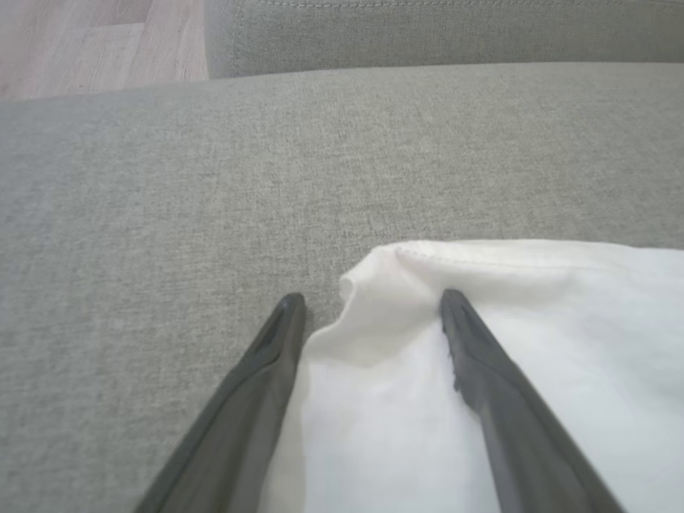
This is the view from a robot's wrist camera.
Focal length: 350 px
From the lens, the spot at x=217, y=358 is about 4 inches away.
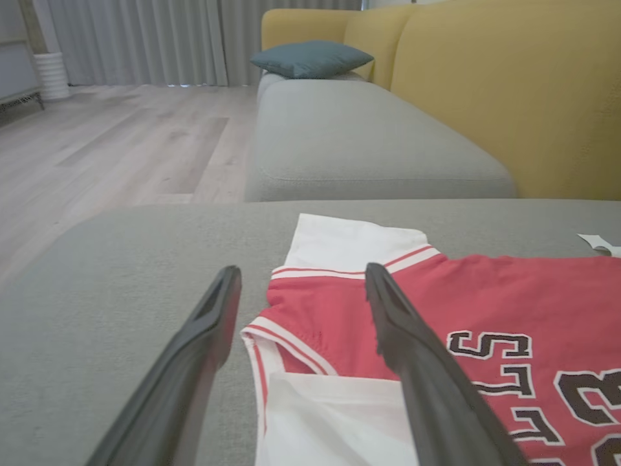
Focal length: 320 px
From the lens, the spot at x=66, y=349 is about 9 inches away.
